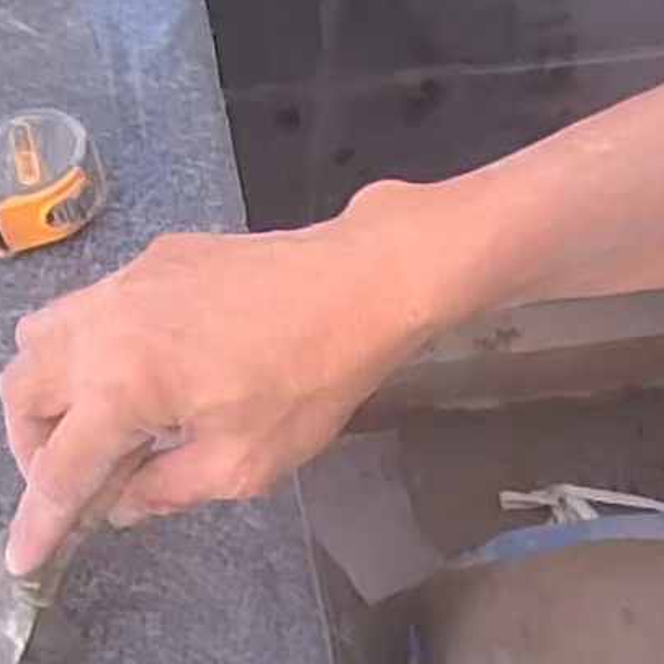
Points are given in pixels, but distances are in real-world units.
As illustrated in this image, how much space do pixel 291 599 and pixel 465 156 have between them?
94.9 centimetres

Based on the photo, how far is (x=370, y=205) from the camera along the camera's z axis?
1.101ft

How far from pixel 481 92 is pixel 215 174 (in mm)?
772

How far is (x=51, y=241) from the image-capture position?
51.9 centimetres

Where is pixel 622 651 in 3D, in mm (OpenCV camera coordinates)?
(383, 425, 1365)

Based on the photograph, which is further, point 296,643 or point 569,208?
point 296,643

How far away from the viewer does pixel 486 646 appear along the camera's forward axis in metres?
1.372

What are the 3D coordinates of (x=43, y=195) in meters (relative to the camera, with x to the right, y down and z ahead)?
(-0.144, -0.068, 0.495)

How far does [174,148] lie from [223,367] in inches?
11.86

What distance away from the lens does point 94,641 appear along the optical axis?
40.7 centimetres

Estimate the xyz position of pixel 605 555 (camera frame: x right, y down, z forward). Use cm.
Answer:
(38.5, 31.6, 145.4)

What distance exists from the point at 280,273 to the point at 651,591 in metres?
1.251

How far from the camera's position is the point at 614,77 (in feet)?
4.258

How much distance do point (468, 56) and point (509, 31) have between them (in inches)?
2.21

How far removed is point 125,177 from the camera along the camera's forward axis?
0.556 meters

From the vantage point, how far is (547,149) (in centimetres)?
34.3

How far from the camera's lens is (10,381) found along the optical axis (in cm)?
34.2

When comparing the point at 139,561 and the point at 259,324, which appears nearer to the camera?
the point at 259,324

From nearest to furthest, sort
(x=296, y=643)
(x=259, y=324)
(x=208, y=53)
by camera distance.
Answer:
(x=259, y=324) → (x=296, y=643) → (x=208, y=53)

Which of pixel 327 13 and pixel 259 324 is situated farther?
pixel 327 13

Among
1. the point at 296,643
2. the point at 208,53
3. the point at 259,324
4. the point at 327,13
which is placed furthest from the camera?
the point at 327,13

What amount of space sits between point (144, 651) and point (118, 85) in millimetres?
345

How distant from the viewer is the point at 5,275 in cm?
51.5
